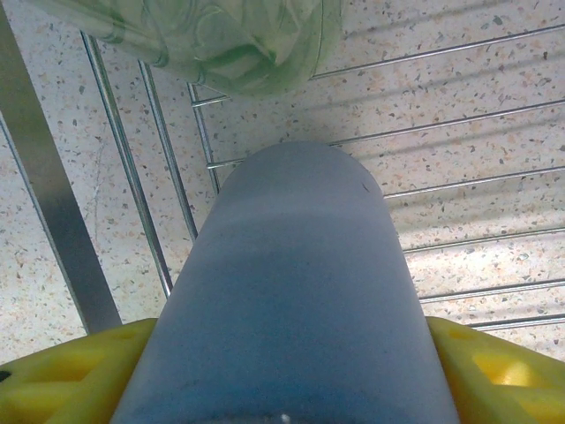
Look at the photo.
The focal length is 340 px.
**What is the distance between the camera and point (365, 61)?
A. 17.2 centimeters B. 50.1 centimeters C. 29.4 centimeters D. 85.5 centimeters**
A.

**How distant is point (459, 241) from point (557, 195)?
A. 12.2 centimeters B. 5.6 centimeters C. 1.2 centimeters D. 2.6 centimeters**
B.

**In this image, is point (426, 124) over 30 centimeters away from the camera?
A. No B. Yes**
A.

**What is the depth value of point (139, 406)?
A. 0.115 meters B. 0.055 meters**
B.

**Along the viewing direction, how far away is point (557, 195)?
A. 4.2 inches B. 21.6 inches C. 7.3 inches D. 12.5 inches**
C.

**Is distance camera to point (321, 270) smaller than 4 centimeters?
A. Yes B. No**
B.

